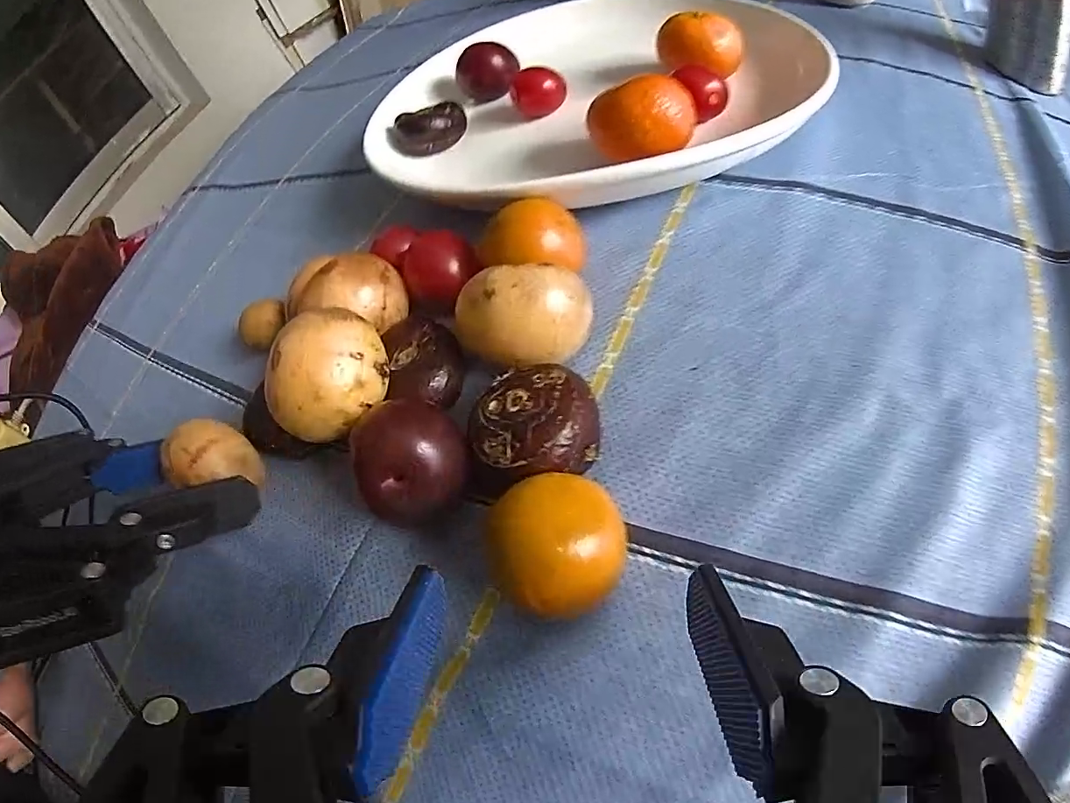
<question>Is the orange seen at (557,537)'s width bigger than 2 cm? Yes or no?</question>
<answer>Yes</answer>
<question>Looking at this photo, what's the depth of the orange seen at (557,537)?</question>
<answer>12 cm</answer>
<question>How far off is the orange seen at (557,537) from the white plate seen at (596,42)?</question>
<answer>34 cm</answer>
